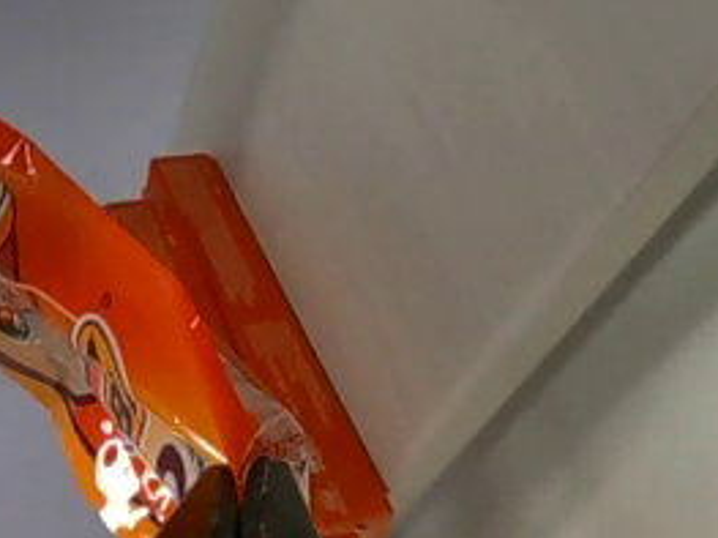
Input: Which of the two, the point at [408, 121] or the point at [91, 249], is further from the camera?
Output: The point at [408, 121]
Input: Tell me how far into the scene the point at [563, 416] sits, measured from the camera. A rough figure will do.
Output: 35 cm
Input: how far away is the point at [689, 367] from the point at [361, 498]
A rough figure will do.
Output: 10 cm
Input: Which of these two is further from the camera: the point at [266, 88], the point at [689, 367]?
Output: The point at [266, 88]
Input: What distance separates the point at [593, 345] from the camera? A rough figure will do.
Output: 33 cm
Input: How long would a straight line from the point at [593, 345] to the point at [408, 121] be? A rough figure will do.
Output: 9 cm
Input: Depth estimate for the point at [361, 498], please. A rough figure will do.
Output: 31 cm
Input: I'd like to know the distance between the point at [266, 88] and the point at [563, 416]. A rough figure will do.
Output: 15 cm
